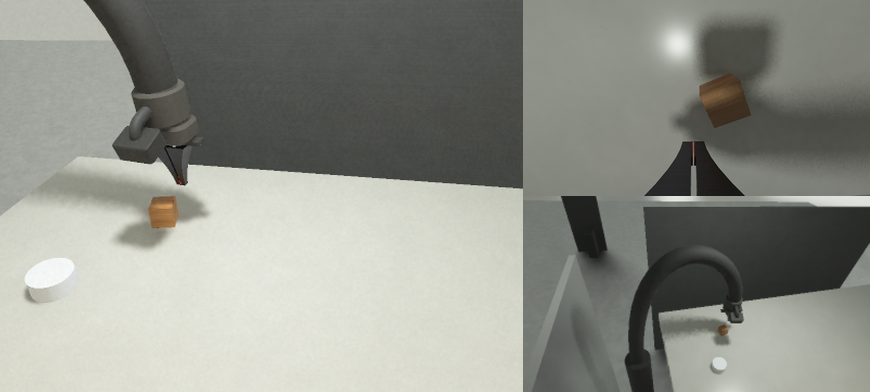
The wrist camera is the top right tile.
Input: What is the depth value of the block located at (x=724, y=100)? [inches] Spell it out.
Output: four inches
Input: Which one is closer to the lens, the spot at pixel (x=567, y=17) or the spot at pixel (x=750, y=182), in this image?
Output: the spot at pixel (x=567, y=17)
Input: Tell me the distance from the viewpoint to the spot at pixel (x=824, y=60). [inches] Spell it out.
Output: five inches
